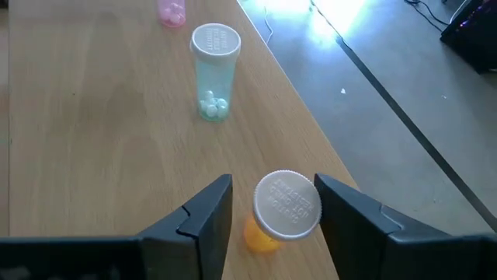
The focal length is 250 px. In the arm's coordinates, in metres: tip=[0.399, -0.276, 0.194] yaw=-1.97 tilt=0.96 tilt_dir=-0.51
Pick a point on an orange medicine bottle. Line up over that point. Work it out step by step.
Orange medicine bottle: pixel (283, 210)
Going straight down, the gripper lands at: (277, 182)
Error right in the image ≈ -0.001 m
Error up in the image ≈ -0.016 m
Image right, in the arm's axes = (cos(yaw), sin(yaw)) = (cos(-1.97), sin(-1.97)) = (-0.389, -0.921)
Image up, in the arm's axes = (-sin(yaw), cos(yaw)) = (0.921, -0.389)
Move = error right × image right + error up × image up = -0.001 × (-0.389, -0.921) + (-0.016) × (0.921, -0.389) = (-0.014, 0.007) m
New position = tip + move = (0.399, -0.276) + (-0.014, 0.007) = (0.385, -0.269) m
Distance to move = √((-0.014)² + 0.007²) = 0.016 m
Lined up before moving (within 0.02 m)? 0.016 < 0.02, so yes
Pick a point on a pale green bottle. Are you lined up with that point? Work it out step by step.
Pale green bottle: pixel (213, 71)
Going straight down, the gripper lands at: (277, 182)
Error right in the image ≈ -0.033 m
Error up in the image ≈ 0.062 m
Image right, in the arm's axes = (cos(yaw), sin(yaw)) = (cos(-1.97), sin(-1.97)) = (-0.389, -0.921)
Image up, in the arm's axes = (-sin(yaw), cos(yaw)) = (0.921, -0.389)
Move = error right × image right + error up × image up = -0.033 × (-0.389, -0.921) + 0.062 × (0.921, -0.389) = (0.070, 0.006) m
New position = tip + move = (0.399, -0.276) + (0.070, 0.006) = (0.469, -0.270) m
Distance to move = √(0.070² + 0.006²) = 0.070 m
Lined up (within 0.02 m)? 0.070 ≥ 0.02, so no
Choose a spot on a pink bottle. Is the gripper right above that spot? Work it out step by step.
Pink bottle: pixel (172, 12)
Going straight down, the gripper lands at: (277, 182)
Error right in the image ≈ -0.079 m
Error up in the image ≈ 0.172 m
Image right, in the arm's axes = (cos(yaw), sin(yaw)) = (cos(-1.97), sin(-1.97)) = (-0.389, -0.921)
Image up, in the arm's axes = (-sin(yaw), cos(yaw)) = (0.921, -0.389)
Move = error right × image right + error up × image up = -0.079 × (-0.389, -0.921) + 0.172 × (0.921, -0.389) = (0.189, 0.006) m
New position = tip + move = (0.399, -0.276) + (0.189, 0.006) = (0.588, -0.270) m
Distance to move = √(0.189² + 0.006²) = 0.189 m
Lined up (within 0.02 m)? 0.189 ≥ 0.02, so no
